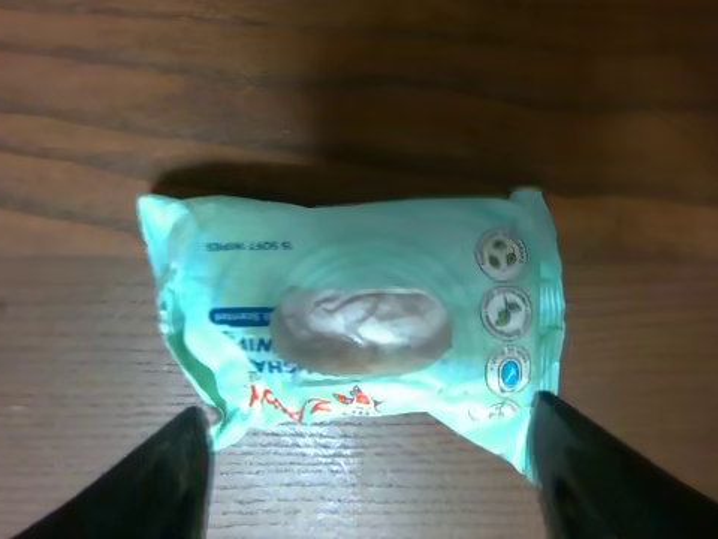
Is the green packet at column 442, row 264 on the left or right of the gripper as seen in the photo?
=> right
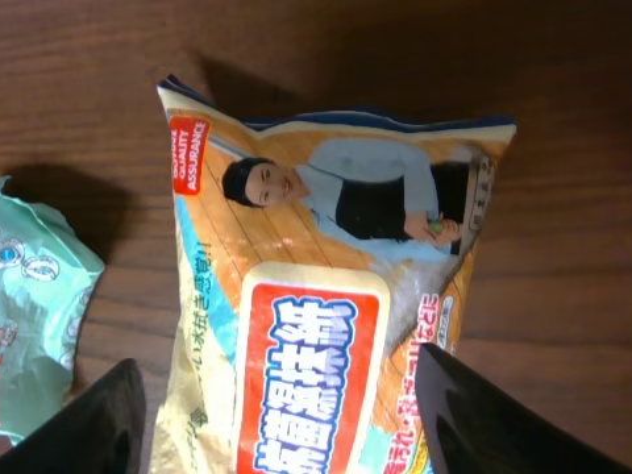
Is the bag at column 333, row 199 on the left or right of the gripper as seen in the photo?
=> right
